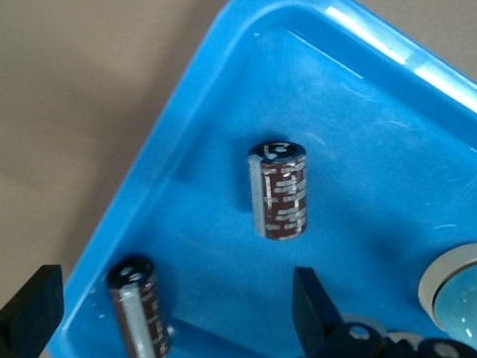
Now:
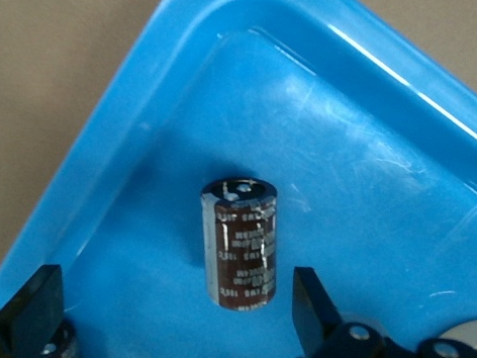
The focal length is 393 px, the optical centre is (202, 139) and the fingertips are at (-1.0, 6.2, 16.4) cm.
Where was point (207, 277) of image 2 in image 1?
[254, 217]
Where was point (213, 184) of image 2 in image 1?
[257, 147]
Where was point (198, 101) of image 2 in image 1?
[242, 85]
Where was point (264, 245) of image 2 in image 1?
[298, 190]
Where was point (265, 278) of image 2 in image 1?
[299, 215]
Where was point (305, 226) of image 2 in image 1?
[328, 174]
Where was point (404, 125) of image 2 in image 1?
[404, 94]
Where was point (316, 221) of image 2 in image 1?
[336, 171]
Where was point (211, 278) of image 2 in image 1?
[258, 217]
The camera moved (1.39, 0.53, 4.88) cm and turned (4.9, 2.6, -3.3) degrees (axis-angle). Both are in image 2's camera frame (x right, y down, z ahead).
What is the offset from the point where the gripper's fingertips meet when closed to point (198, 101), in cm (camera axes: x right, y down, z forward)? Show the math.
Same point in image 1: (242, 85)
Lens distortion: small
With the camera's turn undone = (242, 85) rotated by (-4.9, -2.6, 3.3) degrees = (226, 121)
Disparity in x = 226 - 198 = 28 px
Pixels from centre = 226 - 202 = 24 px
Depth = (focal length * move right - pixels from centre * move ahead) / disparity = (393 * 1.39 - 24 * 4.88) / 28 = (546.27 - 117.12) / 28 = 429.15 / 28 = 15.3 cm
Right of the camera = (x - centre x) * depth / focal length = (198 - 202) * 15.3 / 393 = -0.2 cm
Down from the camera = (y - centre y) * depth / focal length = (101 - 139) * 15.3 / 393 = -1.5 cm
Offset = (right, down, depth) - fingertips = (-0.2, -1.5, 15.3) - (-1.0, 6.2, 16.4) = (0.8, -7.7, -1.1) cm
If I closed now, would that point be between the fingertips? no
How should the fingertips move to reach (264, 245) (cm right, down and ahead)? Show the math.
Same point in image 1: (298, 190)
Lens distortion: small
With the camera's turn undone = (298, 190) rotated by (-4.9, -2.6, 3.3) degrees = (277, 229)
Disparity in y = 229 - 245 = -16 px
Pixels from centre = 229 - 139 = 90 px
Depth = (focal length * move down - pixels from centre * move ahead) / disparity = (393 * 0.53 - 90 * 4.88) / (-16) = (208.29 - 439.2) / (-16) = -230.91 / (-16) = 14.4 cm
Right of the camera = (x - centre x) * depth / focal length = (264 - 202) * 14.4 / 393 = 2.3 cm
Down from the camera = (y - centre y) * depth / focal length = (245 - 139) * 14.4 / 393 = 3.9 cm
Offset = (right, down, depth) - fingertips = (2.3, 3.9, 14.4) - (-1.0, 6.2, 16.4) = (3.3, -2.3, -2.0) cm
If I closed now, would that point be between the fingertips? no
